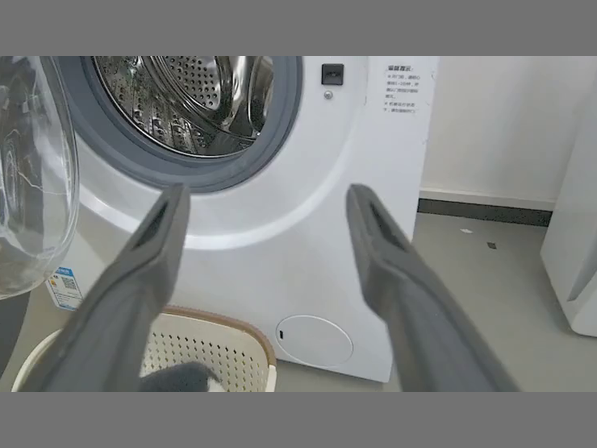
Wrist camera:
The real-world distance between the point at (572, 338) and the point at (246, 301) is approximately 0.562 m.
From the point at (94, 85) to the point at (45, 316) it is 0.494 m.
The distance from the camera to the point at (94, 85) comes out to 0.524 m.
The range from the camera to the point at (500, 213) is 0.978 m.
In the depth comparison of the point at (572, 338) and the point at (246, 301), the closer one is the point at (246, 301).
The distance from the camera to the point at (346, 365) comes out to 0.625 m.
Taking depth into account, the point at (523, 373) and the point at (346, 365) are 0.285 m apart.
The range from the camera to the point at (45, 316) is 0.760 m.
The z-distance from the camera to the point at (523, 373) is 0.676 m.
